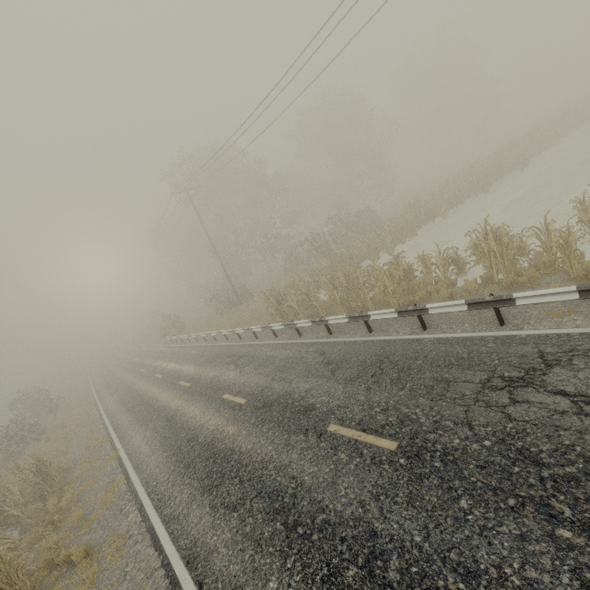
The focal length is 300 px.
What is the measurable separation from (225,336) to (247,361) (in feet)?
22.3

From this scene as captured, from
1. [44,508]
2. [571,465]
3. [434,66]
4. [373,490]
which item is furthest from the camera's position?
[434,66]

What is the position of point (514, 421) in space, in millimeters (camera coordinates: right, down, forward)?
(3456, 1992, 4637)

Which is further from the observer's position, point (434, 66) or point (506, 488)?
point (434, 66)

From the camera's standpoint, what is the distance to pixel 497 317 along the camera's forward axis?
712cm

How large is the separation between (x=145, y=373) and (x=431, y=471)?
74.8 ft

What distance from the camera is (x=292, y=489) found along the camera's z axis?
5.68 m

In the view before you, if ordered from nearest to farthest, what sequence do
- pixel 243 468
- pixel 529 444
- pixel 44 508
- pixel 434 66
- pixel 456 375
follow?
pixel 529 444 < pixel 456 375 < pixel 243 468 < pixel 44 508 < pixel 434 66

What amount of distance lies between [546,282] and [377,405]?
5.78 m

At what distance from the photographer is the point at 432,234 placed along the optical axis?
64.0 feet

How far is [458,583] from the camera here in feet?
10.9

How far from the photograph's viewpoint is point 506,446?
4.36m

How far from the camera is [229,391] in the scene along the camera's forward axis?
1141 centimetres

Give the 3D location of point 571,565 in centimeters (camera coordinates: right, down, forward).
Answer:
(281, 276, 301)

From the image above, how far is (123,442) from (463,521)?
43.8 feet

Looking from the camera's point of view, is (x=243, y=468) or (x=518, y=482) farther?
(x=243, y=468)

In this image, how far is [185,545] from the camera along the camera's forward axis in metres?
5.91

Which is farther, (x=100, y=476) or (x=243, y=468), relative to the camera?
(x=100, y=476)

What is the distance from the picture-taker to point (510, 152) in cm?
2267
